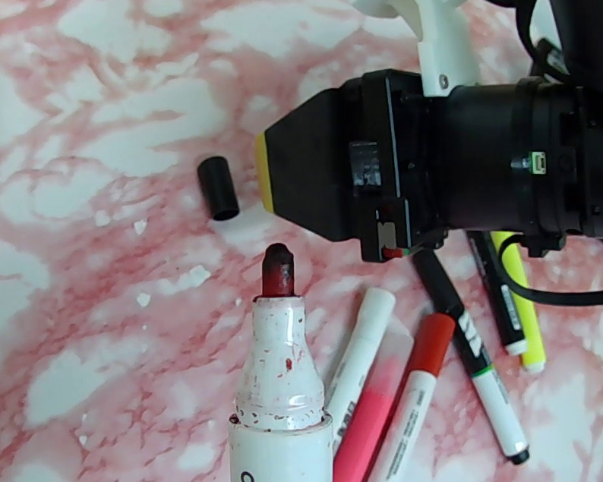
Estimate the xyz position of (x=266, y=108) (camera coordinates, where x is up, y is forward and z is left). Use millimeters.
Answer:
(80, 305, 21)

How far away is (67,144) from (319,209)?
13.8 cm

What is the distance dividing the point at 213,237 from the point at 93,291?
2.63 inches

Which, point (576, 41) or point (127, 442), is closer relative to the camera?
point (576, 41)

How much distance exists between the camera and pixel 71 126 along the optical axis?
247 mm

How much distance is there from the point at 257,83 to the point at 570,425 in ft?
1.04

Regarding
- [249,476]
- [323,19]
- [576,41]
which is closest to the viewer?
[249,476]

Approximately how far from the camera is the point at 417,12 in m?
0.18

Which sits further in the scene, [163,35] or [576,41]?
[163,35]

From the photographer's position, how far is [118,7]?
0.964 feet

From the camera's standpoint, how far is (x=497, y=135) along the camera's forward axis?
0.16 m

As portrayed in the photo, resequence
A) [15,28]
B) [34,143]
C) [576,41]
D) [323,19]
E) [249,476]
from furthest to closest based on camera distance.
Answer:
[323,19]
[15,28]
[34,143]
[576,41]
[249,476]

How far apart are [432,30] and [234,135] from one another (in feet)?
0.47

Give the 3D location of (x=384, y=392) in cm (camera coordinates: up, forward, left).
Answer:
(-7.5, 24.9, -4.2)

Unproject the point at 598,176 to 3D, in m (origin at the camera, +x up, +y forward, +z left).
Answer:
(0.022, 0.139, -0.093)

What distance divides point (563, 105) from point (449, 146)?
0.145 feet

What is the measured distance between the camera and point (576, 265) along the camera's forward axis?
1.261 feet

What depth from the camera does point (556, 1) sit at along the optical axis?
0.392 ft

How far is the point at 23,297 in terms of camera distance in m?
0.20

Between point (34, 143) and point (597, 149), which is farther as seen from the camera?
point (34, 143)

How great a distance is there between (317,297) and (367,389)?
0.177 feet

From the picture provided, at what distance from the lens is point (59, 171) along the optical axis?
0.23 m

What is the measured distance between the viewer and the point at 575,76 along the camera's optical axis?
0.13 meters
